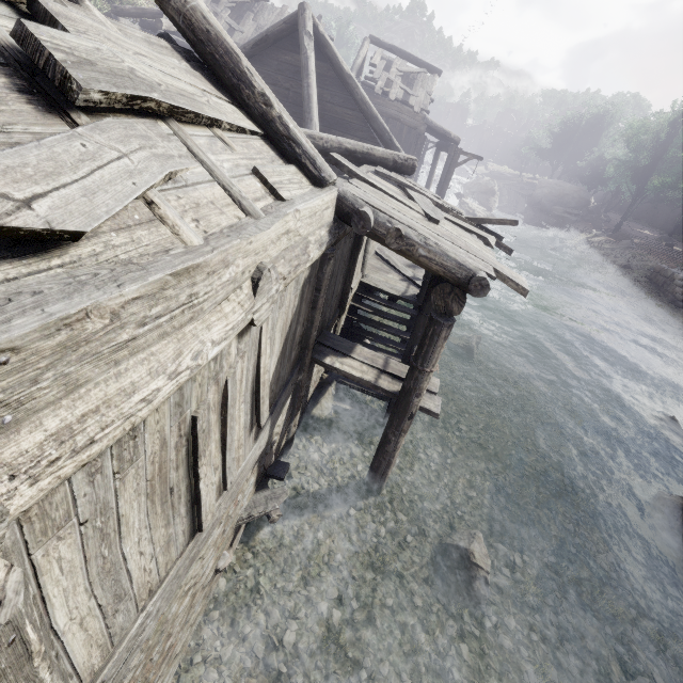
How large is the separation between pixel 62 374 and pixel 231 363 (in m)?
1.71

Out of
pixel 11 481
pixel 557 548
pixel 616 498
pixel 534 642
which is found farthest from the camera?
pixel 616 498

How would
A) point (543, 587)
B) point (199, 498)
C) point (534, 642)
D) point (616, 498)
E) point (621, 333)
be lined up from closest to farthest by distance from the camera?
point (199, 498) < point (534, 642) < point (543, 587) < point (616, 498) < point (621, 333)

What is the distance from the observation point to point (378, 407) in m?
9.71

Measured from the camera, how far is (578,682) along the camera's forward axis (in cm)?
580

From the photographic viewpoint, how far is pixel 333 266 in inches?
239

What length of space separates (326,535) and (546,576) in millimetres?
4797

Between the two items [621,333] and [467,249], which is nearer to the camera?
[467,249]

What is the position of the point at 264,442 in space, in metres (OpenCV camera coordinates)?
(-1.10, 1.44, 4.86)

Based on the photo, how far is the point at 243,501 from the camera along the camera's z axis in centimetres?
512

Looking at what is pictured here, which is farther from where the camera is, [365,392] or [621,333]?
[621,333]

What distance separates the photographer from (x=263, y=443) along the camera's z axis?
4.82 metres

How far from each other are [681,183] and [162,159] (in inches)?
1642

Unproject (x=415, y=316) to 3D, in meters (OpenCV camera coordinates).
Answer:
(2.16, -0.73, 9.95)

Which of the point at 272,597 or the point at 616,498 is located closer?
the point at 272,597

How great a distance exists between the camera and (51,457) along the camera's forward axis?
142cm

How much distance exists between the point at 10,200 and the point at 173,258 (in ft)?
2.47

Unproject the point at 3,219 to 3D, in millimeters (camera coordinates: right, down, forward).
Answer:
(-1274, -461, 1288)

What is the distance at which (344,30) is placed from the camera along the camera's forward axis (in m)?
50.2

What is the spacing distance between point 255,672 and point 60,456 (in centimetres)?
532

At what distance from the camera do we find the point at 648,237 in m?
37.2

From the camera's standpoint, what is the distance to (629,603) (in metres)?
7.10

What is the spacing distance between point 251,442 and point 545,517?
7.88 m
